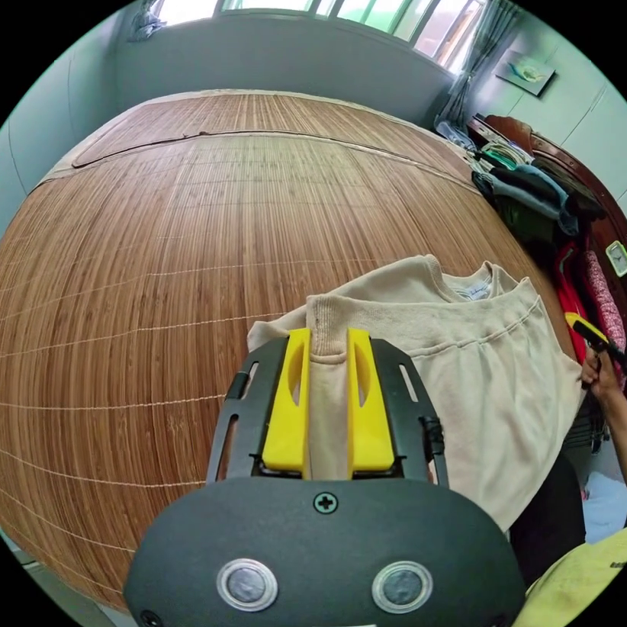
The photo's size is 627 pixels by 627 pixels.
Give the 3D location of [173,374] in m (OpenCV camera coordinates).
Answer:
(-0.124, 0.050, 0.163)

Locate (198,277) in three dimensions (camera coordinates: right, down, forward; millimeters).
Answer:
(-121, -40, 210)

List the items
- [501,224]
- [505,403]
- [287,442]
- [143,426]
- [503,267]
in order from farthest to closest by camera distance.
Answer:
[501,224] > [503,267] > [505,403] > [143,426] > [287,442]

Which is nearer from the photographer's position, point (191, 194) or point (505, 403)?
point (505, 403)

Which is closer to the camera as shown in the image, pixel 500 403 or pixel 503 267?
pixel 500 403

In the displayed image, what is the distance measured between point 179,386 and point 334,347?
5.61 inches

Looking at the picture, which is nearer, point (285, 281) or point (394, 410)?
point (394, 410)

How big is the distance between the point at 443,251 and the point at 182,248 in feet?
1.315

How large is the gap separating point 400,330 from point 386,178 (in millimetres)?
379

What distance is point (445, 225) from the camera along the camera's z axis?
1.273 feet

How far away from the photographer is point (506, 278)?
1.138 ft

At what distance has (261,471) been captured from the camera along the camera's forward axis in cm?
5.6

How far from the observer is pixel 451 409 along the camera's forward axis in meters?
0.172

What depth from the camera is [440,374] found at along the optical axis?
192mm

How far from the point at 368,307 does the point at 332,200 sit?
205 millimetres

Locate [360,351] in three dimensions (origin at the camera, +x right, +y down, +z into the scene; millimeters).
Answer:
(24, 19, 105)

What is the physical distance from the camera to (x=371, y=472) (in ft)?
0.180

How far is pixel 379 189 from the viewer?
375 millimetres

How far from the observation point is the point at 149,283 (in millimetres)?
194

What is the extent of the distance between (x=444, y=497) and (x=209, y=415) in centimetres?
17.3

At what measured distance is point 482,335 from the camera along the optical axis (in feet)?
0.799

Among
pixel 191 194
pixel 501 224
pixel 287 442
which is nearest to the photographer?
pixel 287 442

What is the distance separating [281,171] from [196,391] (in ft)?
1.175
